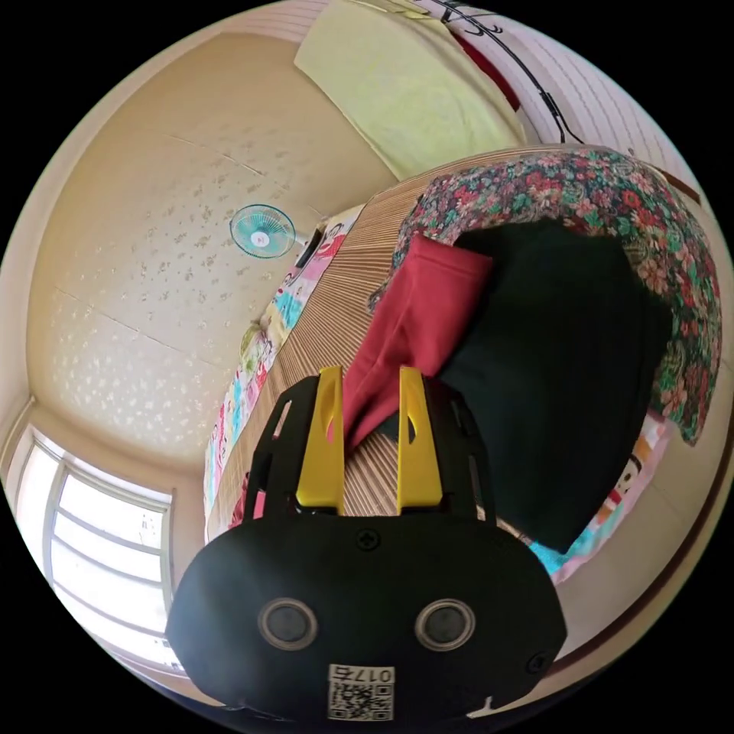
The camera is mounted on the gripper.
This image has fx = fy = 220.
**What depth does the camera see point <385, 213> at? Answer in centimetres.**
63.7 centimetres

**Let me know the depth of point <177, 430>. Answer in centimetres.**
160.6 centimetres

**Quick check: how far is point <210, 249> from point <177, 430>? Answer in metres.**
1.682 metres

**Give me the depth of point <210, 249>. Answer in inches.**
45.5 inches

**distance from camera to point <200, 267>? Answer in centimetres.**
118.1 centimetres

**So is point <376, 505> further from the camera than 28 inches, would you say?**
No

